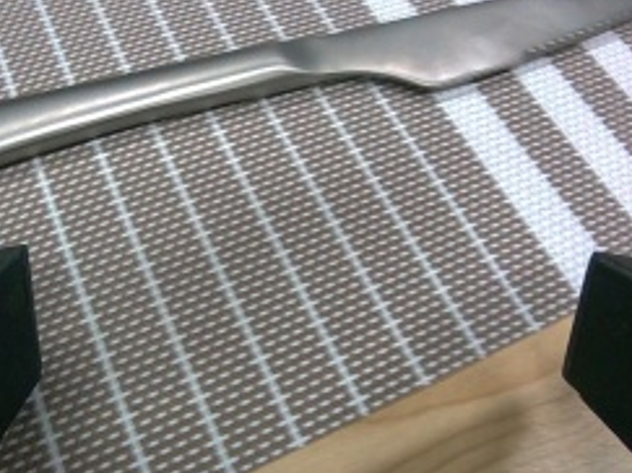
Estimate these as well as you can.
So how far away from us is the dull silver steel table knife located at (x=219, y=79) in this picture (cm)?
roughly 12.3 cm

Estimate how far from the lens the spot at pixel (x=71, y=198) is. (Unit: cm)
roughly 11.1 cm

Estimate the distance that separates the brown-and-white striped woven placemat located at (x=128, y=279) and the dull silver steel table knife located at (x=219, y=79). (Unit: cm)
roughly 4.9 cm

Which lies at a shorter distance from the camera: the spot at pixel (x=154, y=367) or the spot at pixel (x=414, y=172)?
the spot at pixel (x=154, y=367)

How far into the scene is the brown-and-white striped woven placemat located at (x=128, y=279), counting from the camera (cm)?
roughly 10.5 cm

